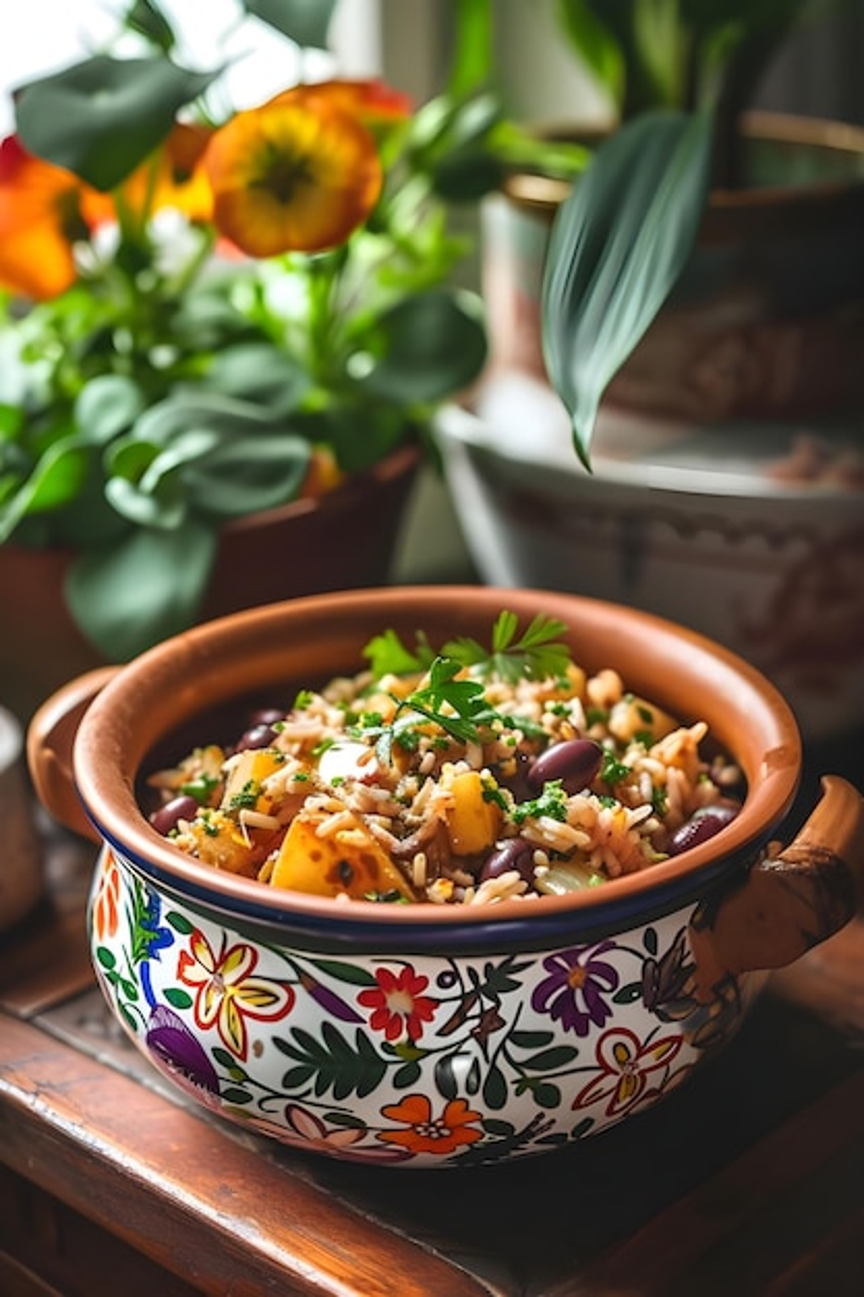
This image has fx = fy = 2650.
Along its longest axis, the red kidney bean at column 566, row 765 measures 2.0 cm.
The real width of the orange flower at column 293, row 177 is roughly 5.1 cm.
From the viewpoint of this photo, the terracotta rim of bowl at column 361, row 618 is 76.4 cm away.
Going by longest dimension, the larger of the terracotta rim of bowl at column 361, row 618 and the rice dish is the terracotta rim of bowl.
The distance from the camera to the red kidney bean at column 566, row 765 is 68.6 cm.
By my estimate, the rice dish is 67.2 cm from the camera.
